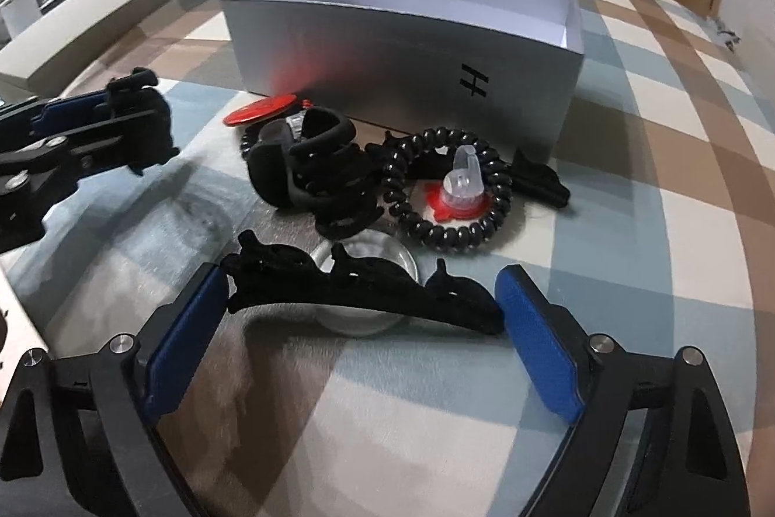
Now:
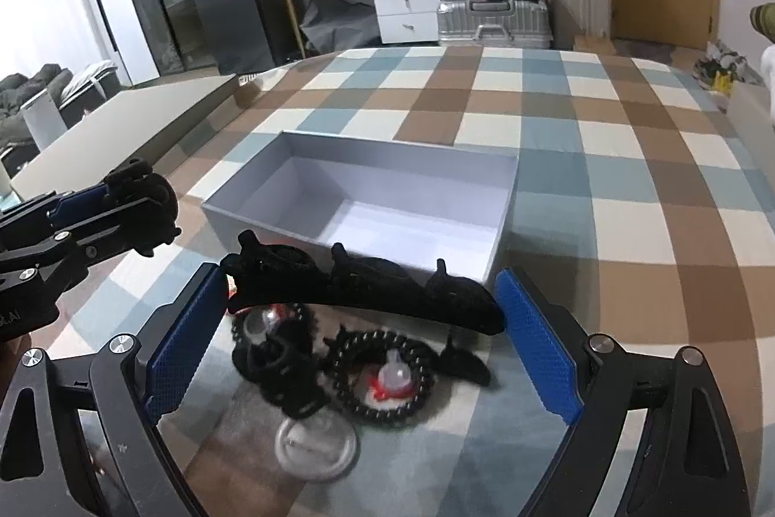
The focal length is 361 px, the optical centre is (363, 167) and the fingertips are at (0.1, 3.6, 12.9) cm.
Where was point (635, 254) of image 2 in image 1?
[671, 122]
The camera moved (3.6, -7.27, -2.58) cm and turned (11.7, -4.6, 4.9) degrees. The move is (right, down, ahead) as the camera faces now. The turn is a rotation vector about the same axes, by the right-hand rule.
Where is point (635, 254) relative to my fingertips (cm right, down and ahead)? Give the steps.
Same point in image 1: (671, 122)
Lens distortion: too large to triangulate
Depth ≈ 18.8 cm
Right of the camera ≈ 18.4 cm
Down from the camera ≈ 5.9 cm
Offset = (right, down, depth) - fingertips = (18.4, 5.9, 18.8) - (0.1, 3.6, 12.9) = (18.3, 2.3, 5.9) cm
Between the fingers? no
